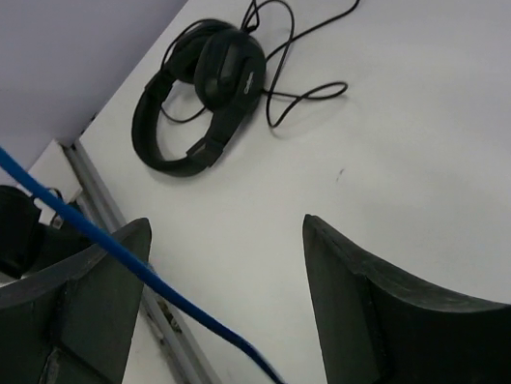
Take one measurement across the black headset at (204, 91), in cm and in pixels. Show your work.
Physical span ≈ 17.0 cm
Edges: (152, 167), (245, 32)
Span in the image = √((245 - 152)² + (167 - 32)²) = 164 px
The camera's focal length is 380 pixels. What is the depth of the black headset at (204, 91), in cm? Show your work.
Distance = focal length · physical span / span in the image = 380 · 17.0 / 164 = 39.4 cm
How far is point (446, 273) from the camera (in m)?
0.237
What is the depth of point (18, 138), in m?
0.638
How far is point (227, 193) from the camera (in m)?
0.376
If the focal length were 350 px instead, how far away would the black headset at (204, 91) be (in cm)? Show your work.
Distance = focal length · physical span / span in the image = 350 · 17.0 / 164 = 36.3 cm
